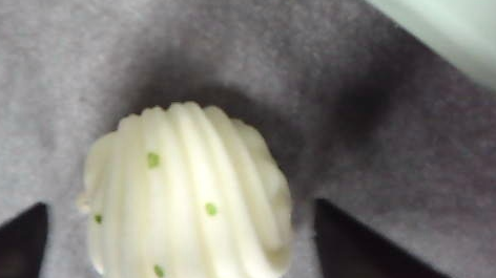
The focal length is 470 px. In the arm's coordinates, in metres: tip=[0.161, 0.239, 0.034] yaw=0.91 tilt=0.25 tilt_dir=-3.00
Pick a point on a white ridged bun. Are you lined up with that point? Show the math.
White ridged bun: at (187, 215)
Where the gripper would land: (183, 216)
Offset right in the image ≈ 0.004 m
Offset up in the image ≈ 0.009 m
Image right, in the arm's axes = (cos(yaw), sin(yaw)) = (cos(0.91), sin(0.91)) = (0.614, 0.790)
Image up, in the arm's axes = (-sin(yaw), cos(yaw)) = (-0.790, 0.614)
Move = offset right × image right + offset up × image up = 0.004 × (0.614, 0.790) + 0.009 × (-0.790, 0.614) = (-0.005, 0.009) m
New position = tip + move = (0.161, 0.239) + (-0.005, 0.009) = (0.156, 0.248) m
Length of the move = √((-0.005)² + 0.009²) = 0.010 m
Lined up (within 0.02 m)? 0.010 < 0.02, so yes
